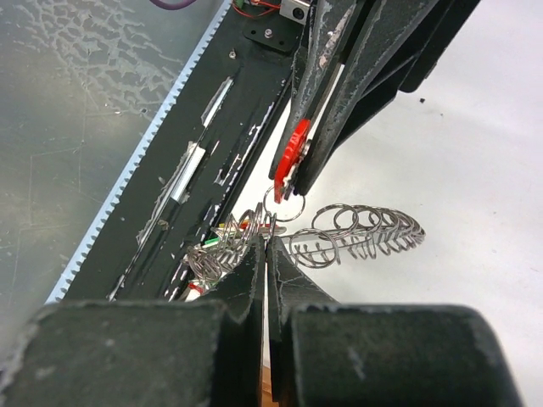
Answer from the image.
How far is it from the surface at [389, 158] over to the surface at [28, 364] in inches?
15.6 inches

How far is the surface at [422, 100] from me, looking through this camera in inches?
15.8 inches

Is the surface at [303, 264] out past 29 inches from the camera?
No

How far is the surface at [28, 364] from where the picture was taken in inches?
1.2 inches

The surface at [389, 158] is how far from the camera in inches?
15.2 inches

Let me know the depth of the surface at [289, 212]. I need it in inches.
14.9 inches

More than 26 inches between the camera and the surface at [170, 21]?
No

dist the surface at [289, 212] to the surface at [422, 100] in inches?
8.4 inches

